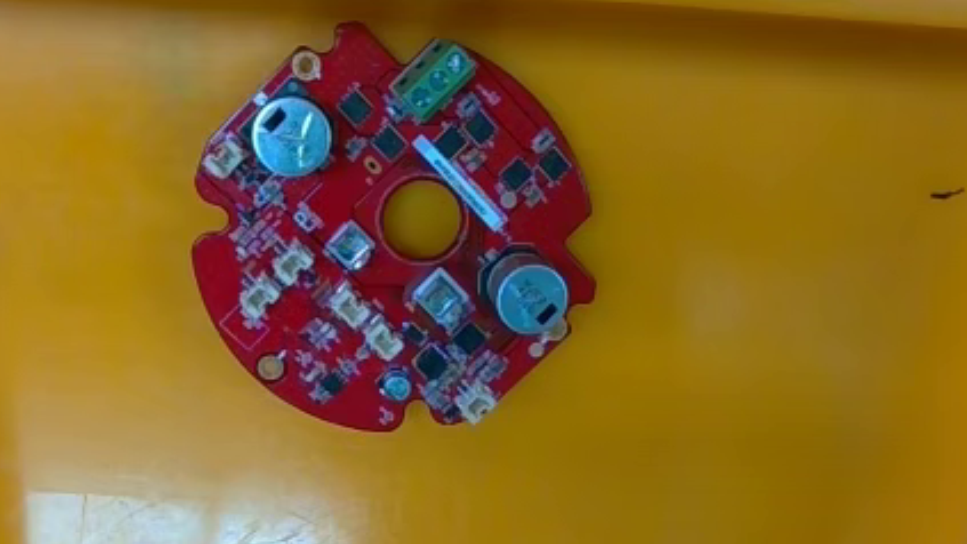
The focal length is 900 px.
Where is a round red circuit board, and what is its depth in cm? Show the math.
Pixel: (314, 291)
Opposite edges: (252, 373), (530, 95)
Size in the image = √((530 - 252)² + (373 - 95)²) = 393 px
True size ≈ 9.1 cm
Depth = focal length · true size / size in the image = 900 · 9.1 / 393 = 20.8 cm
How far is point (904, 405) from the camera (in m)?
0.24
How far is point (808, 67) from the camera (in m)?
0.20
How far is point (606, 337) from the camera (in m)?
0.23
